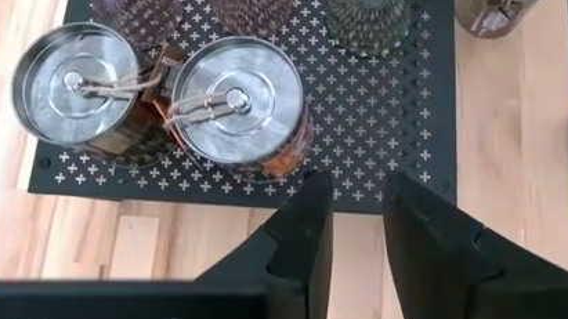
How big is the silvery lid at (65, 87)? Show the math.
Physical span ≈ 7.5 cm
Edge pixels: (17, 112), (134, 53)
Span in the image = √((134 - 17)² + (112 - 53)²) = 131 px
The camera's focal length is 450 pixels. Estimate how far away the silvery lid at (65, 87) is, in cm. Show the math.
Depth = focal length × physical span / span in the image = 450 × 7.5 / 131 = 25.8 cm
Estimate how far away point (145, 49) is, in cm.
36.2
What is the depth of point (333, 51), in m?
0.356
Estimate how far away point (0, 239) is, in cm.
46.2
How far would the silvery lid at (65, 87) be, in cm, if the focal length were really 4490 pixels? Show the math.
Depth = focal length × physical span / span in the image = 4490 × 7.5 / 131 = 257.1 cm
